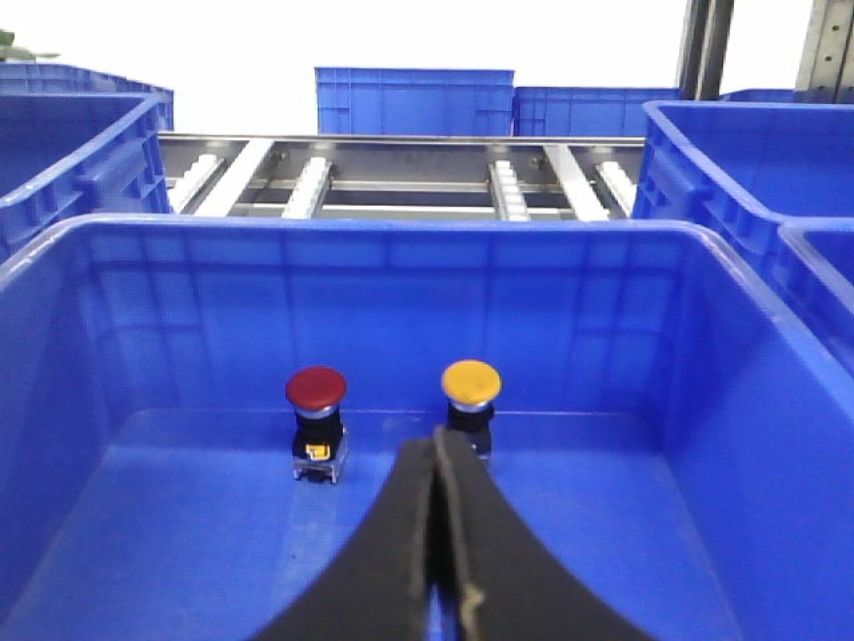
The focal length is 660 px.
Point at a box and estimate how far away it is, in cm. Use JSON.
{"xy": [674, 421], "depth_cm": 45.9}
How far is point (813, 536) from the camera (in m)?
0.303
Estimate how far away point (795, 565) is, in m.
0.317
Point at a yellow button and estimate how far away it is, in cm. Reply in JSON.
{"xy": [470, 381], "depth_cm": 42.8}
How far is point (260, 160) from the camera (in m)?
1.017
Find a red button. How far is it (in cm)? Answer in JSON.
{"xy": [315, 387], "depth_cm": 42.3}
